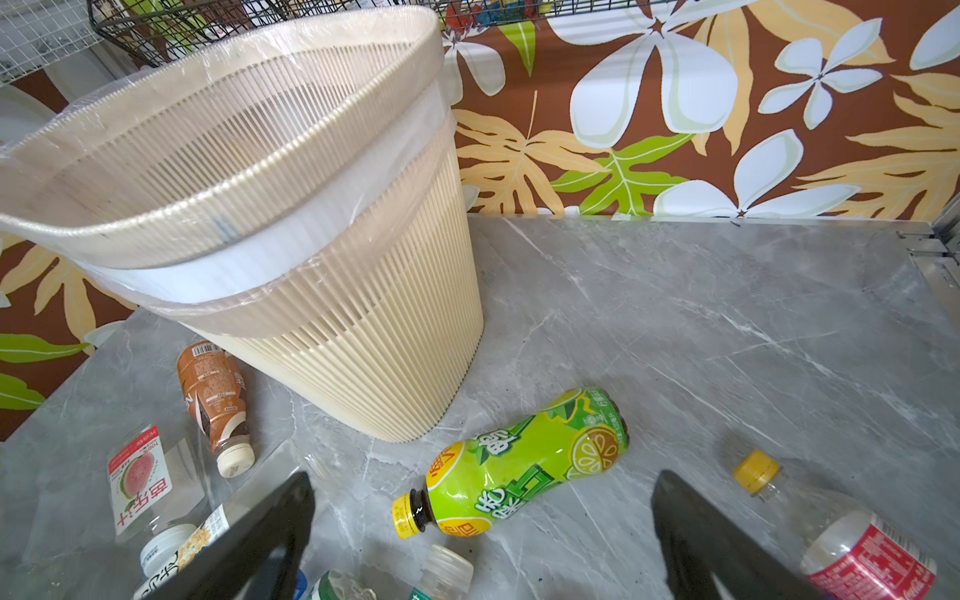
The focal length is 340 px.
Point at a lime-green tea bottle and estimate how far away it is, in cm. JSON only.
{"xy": [518, 468], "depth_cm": 27.2}
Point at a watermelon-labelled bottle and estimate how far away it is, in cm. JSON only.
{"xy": [136, 478], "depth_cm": 34.5}
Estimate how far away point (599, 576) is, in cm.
27.0
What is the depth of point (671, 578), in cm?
8.5
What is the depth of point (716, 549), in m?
0.07
